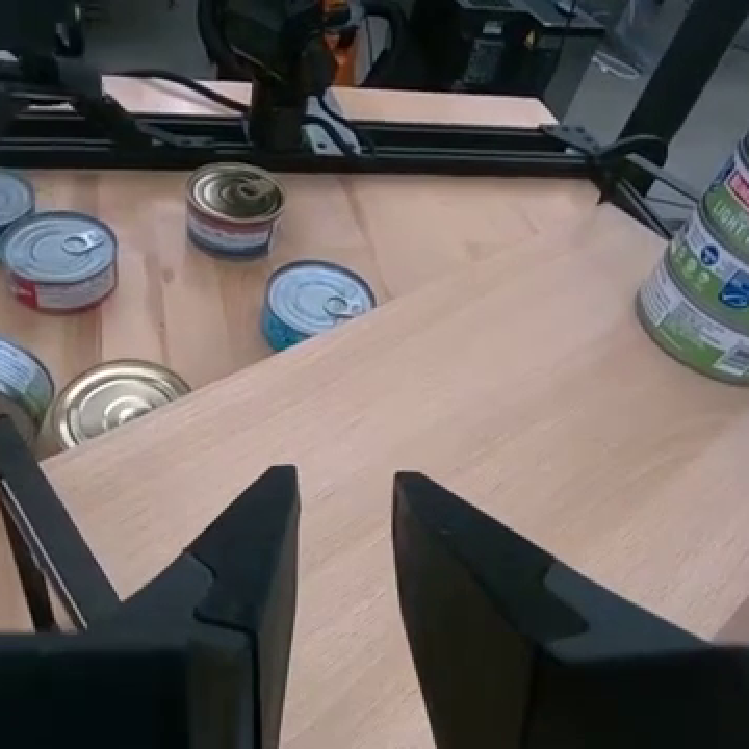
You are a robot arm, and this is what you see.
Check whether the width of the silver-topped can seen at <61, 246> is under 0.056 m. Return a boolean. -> False
